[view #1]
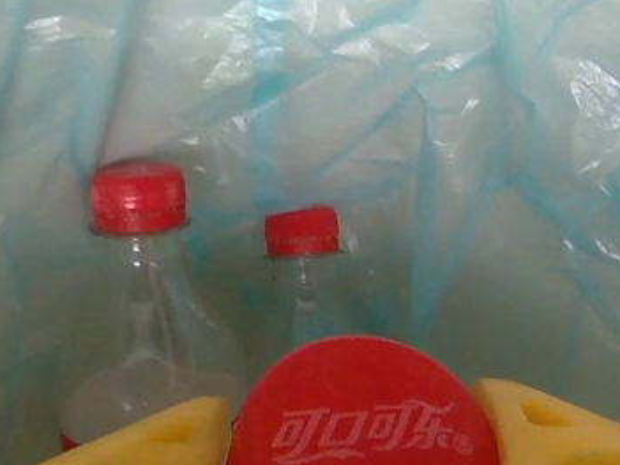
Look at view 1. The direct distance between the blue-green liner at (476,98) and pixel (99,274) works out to 0.13 m.
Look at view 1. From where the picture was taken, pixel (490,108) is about 0.20 m away.
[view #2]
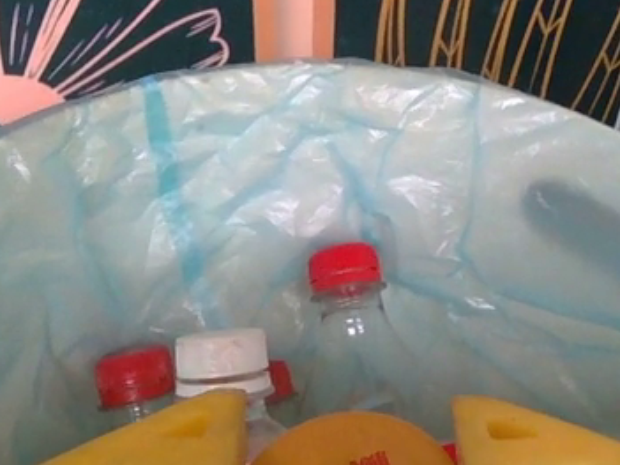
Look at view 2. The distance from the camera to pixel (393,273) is 0.29 m.
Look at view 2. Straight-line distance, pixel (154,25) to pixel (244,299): 0.14 m.
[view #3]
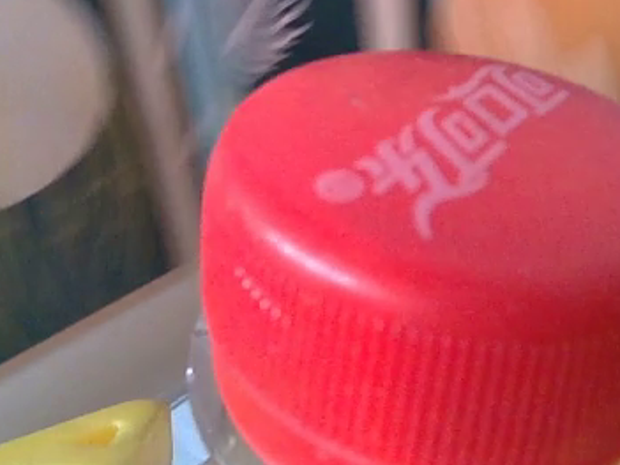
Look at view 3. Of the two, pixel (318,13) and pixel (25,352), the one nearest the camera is pixel (318,13).
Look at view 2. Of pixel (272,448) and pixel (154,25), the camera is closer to pixel (272,448).
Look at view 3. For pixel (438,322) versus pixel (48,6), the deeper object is pixel (48,6).
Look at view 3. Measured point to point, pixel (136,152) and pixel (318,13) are 0.27 m apart.
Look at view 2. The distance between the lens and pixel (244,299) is 0.29 m.
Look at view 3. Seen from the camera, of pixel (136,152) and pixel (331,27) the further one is pixel (136,152).
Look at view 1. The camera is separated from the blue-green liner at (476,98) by 0.20 m.
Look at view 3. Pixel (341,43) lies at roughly 0.63 m from the camera.
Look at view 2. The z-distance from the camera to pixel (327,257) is 0.29 m.
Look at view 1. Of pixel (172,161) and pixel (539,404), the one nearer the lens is pixel (539,404).
